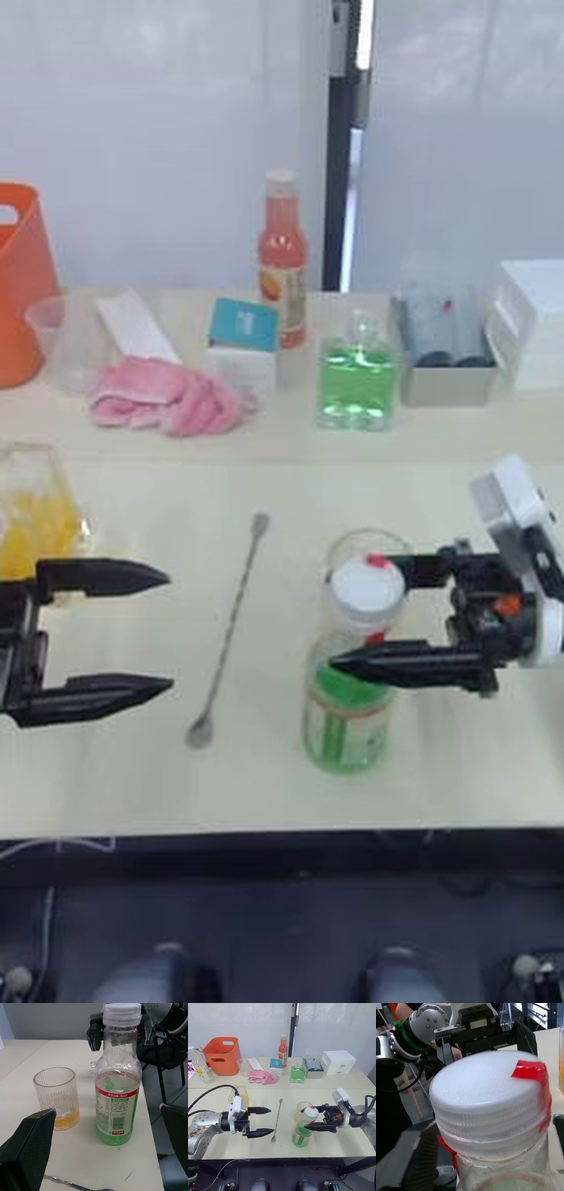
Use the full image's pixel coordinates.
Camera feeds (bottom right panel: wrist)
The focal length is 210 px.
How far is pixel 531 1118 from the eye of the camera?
6.7 cm

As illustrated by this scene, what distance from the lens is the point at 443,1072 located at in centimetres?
8.5

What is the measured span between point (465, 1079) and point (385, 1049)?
0.344 metres

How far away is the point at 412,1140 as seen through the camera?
74 millimetres

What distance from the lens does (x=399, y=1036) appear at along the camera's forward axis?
359 millimetres

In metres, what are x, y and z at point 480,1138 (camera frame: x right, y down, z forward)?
(0.004, 0.014, 0.068)

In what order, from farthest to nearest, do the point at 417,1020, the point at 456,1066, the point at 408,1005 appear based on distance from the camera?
1. the point at 408,1005
2. the point at 417,1020
3. the point at 456,1066

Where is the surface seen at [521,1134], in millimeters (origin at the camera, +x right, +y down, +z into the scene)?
(17, 13, 69)

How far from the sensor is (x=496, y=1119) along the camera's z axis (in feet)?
0.209

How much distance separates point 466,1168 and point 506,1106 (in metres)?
0.035

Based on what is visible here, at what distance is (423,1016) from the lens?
32.7 cm

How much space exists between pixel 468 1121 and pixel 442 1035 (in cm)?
16.8

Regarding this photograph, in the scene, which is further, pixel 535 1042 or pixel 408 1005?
pixel 408 1005

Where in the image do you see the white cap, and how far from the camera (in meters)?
(489, 1097), 0.062 meters

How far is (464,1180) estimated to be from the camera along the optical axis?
3.58 inches

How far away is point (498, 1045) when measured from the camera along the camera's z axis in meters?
0.233

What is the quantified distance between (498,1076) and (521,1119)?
17mm

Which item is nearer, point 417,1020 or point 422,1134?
point 422,1134
